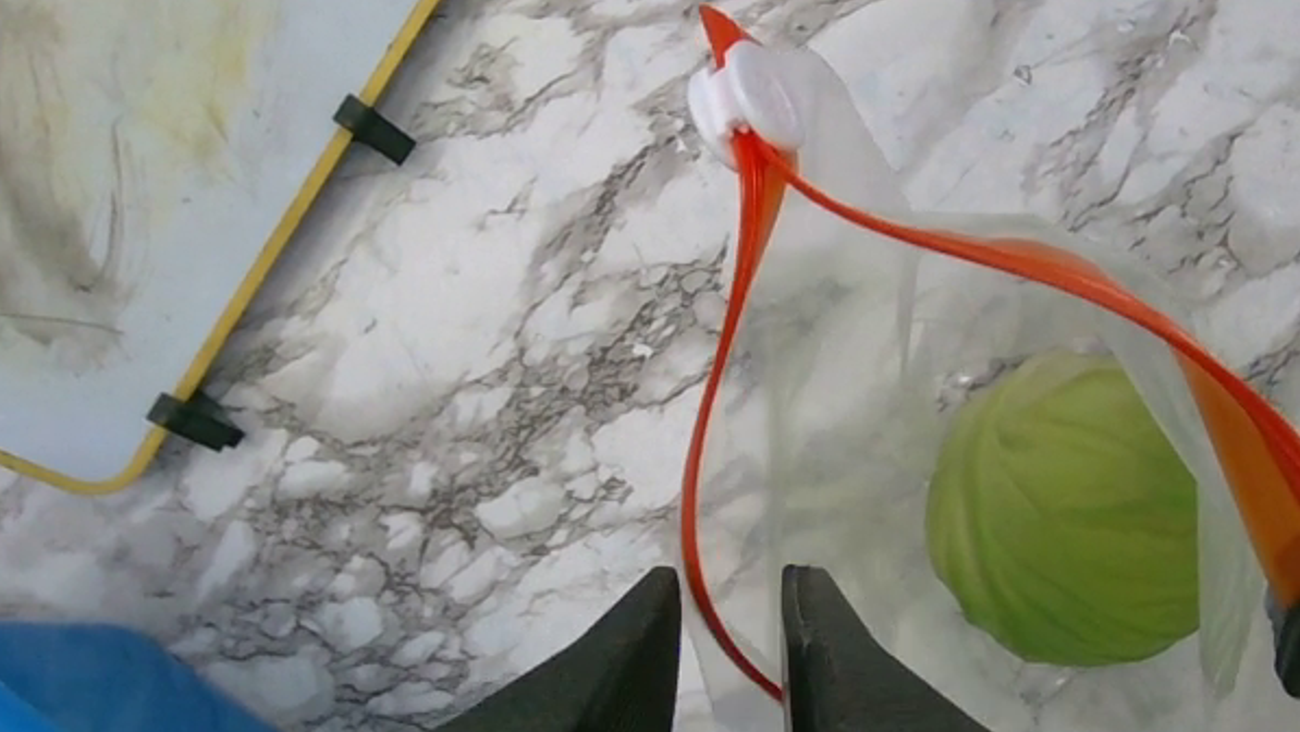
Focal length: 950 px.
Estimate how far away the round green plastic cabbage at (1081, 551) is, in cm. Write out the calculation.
Actual span: about 9.4 cm
Endpoints: (978, 392), (1149, 656)
Span in pixels = sqrt((1149 - 978)^2 + (656 - 392)^2) = 315 px
Distance from the camera = focal length * actual span / span in pixels = 950 * 9.4 / 315 = 28.3 cm
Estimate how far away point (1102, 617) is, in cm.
26.6
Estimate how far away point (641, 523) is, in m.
0.385
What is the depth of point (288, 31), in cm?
37.0
